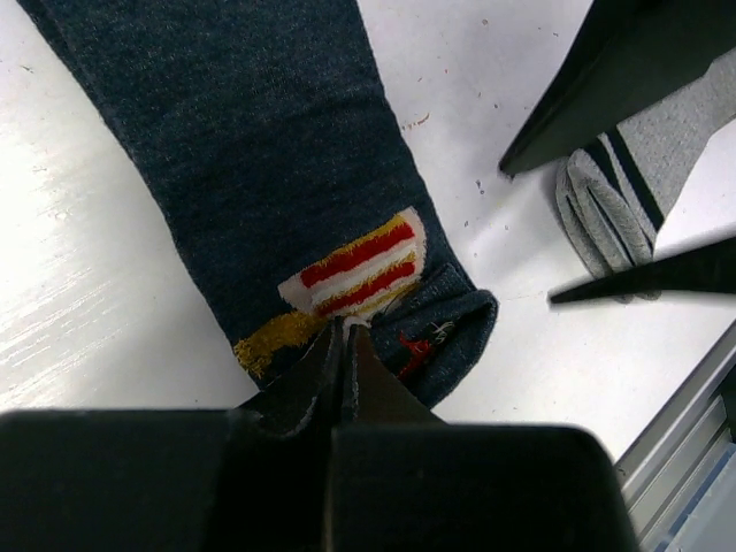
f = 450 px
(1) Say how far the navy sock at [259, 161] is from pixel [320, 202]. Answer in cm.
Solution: 2.1 centimetres
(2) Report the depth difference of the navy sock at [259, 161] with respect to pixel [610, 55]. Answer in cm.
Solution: 2.7 centimetres
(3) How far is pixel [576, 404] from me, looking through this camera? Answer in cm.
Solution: 22.6 centimetres
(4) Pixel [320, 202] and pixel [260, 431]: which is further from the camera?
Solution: pixel [320, 202]
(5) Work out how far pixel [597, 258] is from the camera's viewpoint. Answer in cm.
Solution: 21.0 centimetres
